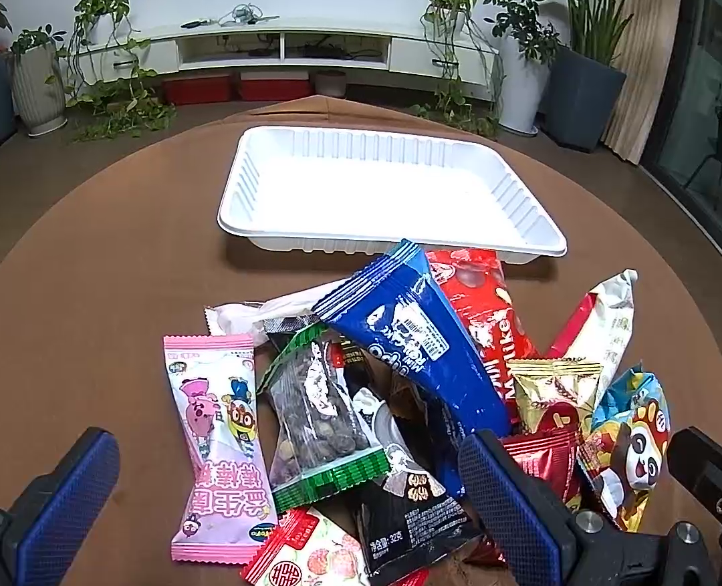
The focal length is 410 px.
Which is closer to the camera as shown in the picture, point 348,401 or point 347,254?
point 348,401

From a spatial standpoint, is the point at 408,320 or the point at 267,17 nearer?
the point at 408,320

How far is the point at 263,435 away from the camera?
0.696ft

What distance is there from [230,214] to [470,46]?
5.996ft

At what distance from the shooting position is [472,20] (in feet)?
5.446

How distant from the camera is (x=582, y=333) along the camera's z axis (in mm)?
278

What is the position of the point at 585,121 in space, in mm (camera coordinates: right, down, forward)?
(1232, -908, 1839)

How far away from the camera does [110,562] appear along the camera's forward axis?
0.151 metres

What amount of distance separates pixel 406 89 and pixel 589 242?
5.865 feet

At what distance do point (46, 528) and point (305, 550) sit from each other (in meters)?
0.145

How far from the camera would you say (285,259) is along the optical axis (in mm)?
335

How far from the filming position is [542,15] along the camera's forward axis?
1.659 metres

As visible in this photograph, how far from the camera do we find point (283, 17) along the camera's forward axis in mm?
1612

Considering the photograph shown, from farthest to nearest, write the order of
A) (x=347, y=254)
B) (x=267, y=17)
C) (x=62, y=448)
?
(x=267, y=17), (x=347, y=254), (x=62, y=448)

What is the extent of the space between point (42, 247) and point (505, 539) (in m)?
0.427

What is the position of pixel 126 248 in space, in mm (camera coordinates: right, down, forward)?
(-207, -43, 325)

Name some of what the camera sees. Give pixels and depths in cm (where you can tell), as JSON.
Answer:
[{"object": "blue packet", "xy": [422, 347], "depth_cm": 19.6}, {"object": "green-edged nut packet", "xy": [317, 421]}, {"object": "empty white plastic tray", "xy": [387, 195], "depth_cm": 41.1}, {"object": "pink candy packet", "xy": [217, 448], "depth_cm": 19.0}, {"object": "low TV cabinet", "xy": [301, 43], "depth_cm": 169.0}]

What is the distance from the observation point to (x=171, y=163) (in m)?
0.438
